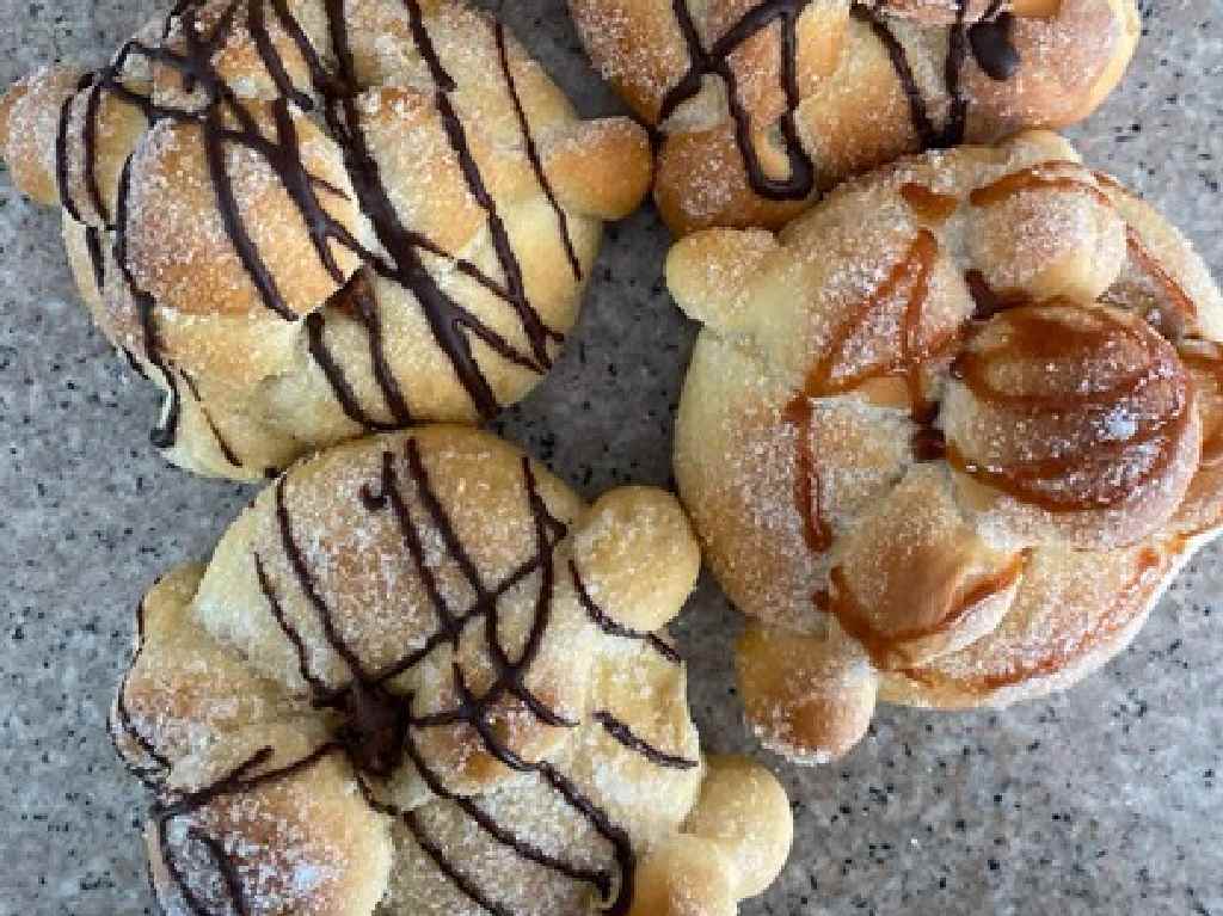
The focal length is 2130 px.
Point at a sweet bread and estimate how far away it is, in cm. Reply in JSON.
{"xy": [440, 701], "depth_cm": 38.2}
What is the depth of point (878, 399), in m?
0.373
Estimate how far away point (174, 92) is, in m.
0.377
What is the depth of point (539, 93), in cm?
39.4
